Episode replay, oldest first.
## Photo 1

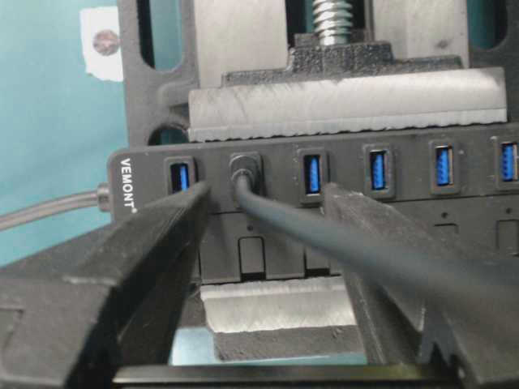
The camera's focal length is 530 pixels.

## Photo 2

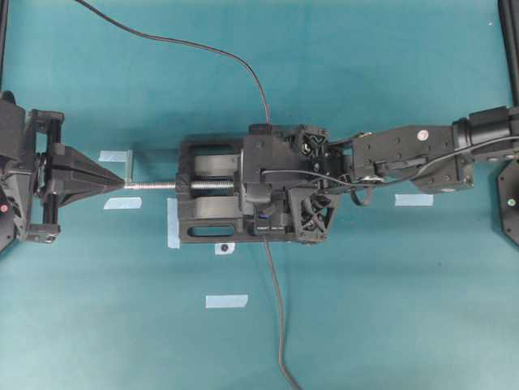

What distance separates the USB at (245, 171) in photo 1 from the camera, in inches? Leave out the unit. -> 6.3
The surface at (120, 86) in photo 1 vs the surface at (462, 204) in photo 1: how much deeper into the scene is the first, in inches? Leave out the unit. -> 2.0
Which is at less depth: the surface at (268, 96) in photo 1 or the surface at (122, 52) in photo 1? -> surface at (268, 96) in photo 1
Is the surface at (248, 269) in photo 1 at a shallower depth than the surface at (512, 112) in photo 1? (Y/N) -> Y
